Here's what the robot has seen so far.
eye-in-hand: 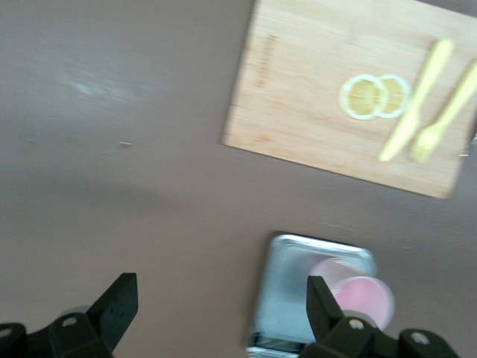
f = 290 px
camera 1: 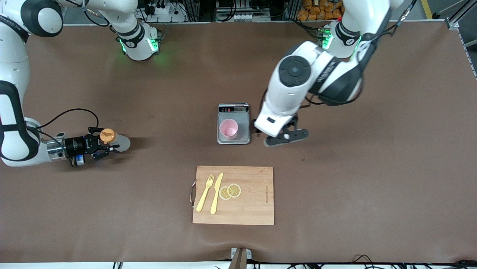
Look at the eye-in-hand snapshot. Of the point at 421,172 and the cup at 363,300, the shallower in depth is the cup at 363,300.
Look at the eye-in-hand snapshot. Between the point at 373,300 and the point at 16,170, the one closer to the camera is the point at 373,300.
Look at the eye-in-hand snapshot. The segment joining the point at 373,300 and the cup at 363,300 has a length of 0.01 metres.
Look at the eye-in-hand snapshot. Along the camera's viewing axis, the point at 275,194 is 0.42 metres out.
